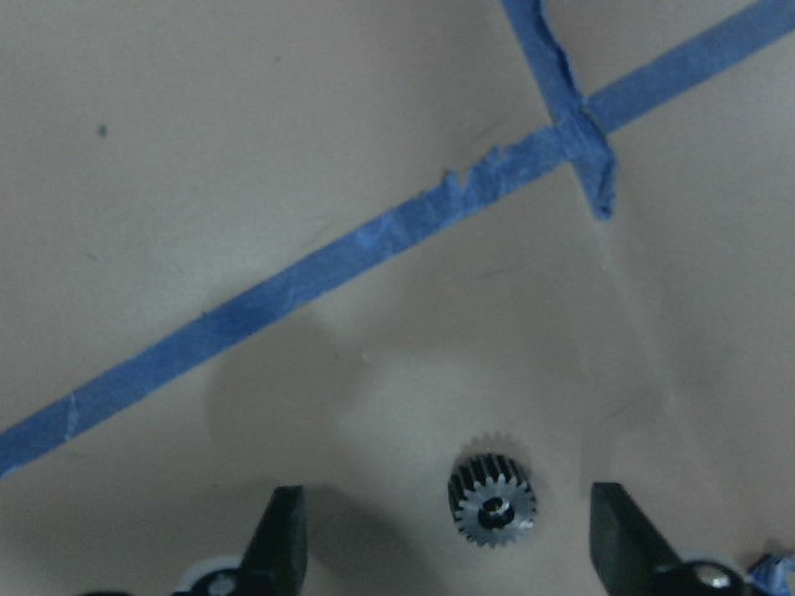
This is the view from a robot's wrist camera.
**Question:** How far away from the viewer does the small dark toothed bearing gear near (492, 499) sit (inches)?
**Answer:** 6 in

